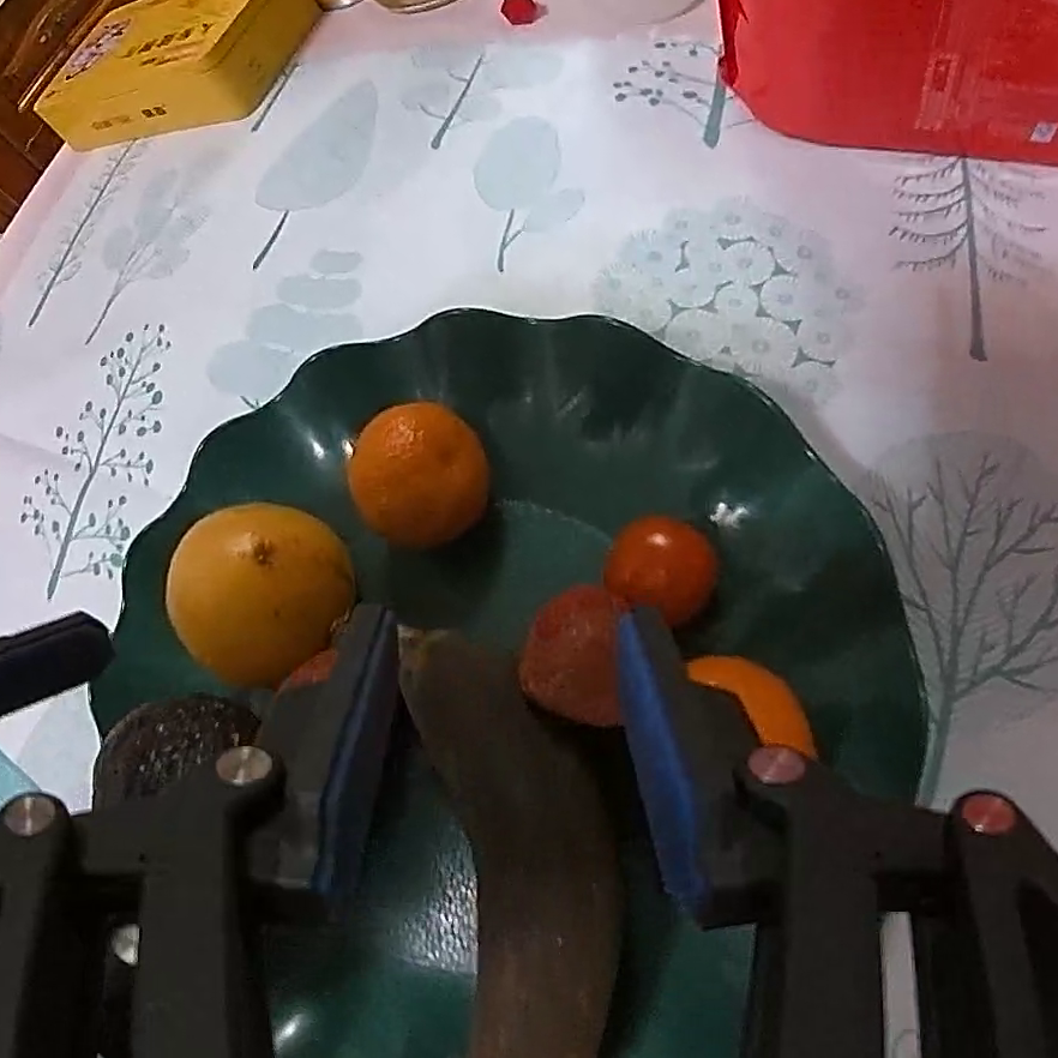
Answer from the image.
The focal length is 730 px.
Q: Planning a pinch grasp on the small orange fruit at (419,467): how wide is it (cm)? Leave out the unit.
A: 3.8
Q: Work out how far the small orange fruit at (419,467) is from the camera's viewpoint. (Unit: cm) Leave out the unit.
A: 19.0
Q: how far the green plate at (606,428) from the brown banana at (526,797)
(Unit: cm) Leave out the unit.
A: 10.0
